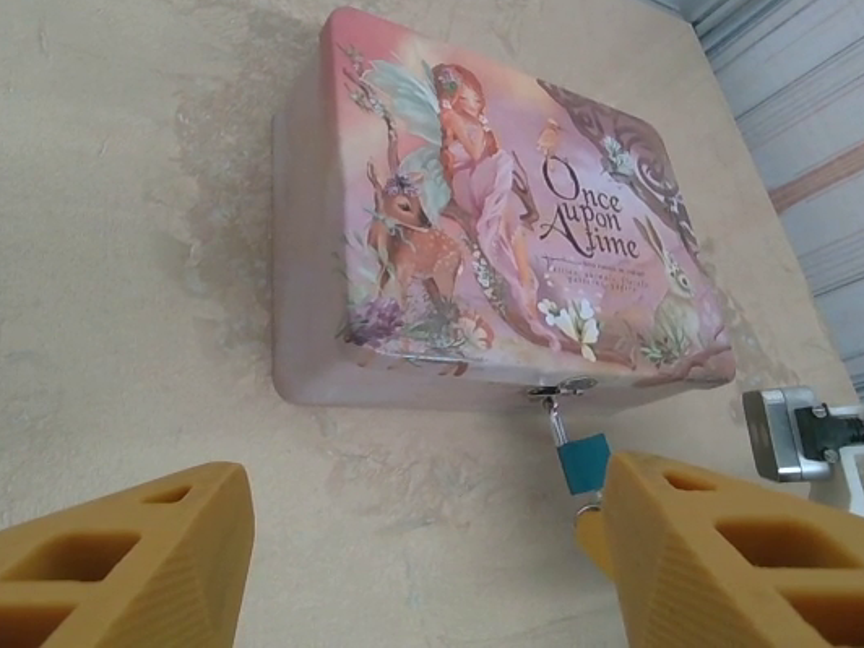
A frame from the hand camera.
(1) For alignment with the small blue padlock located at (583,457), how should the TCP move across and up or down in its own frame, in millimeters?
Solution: right: 79 millimeters and down: 152 millimeters
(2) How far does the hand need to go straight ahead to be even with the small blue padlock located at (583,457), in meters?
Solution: 0.165 meters
